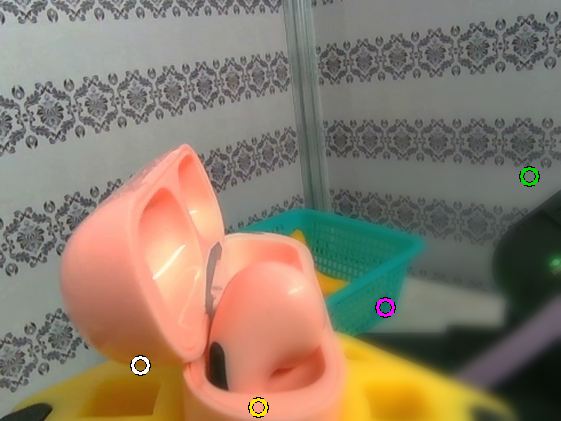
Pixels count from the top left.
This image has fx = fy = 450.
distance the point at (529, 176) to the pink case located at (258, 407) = 69.8 centimeters.
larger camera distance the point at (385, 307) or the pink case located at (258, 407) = The point at (385, 307).
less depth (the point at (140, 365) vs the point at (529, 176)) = The point at (140, 365).
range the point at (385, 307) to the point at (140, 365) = 58.8 centimeters.
